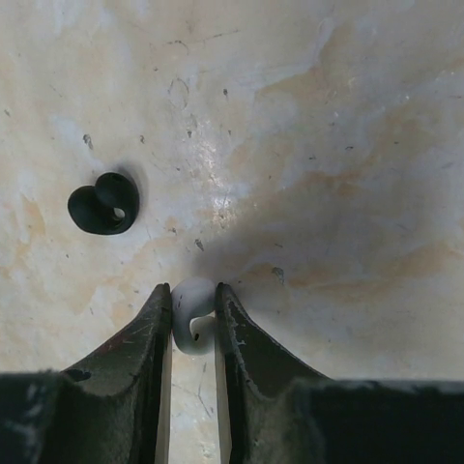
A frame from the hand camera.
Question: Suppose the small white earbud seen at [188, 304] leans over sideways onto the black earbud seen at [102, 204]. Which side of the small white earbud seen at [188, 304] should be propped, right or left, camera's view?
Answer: Left

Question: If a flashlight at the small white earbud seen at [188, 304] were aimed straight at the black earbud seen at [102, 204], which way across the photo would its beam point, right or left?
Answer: Left

